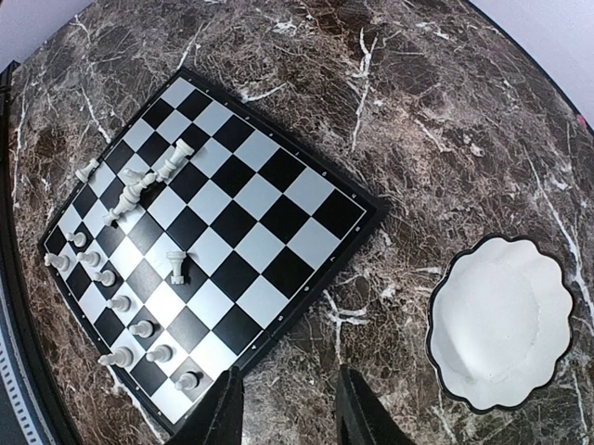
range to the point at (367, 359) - 0.244 m
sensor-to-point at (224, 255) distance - 0.266 m
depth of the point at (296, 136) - 0.301 m
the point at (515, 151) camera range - 0.263 m
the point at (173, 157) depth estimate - 0.284 m
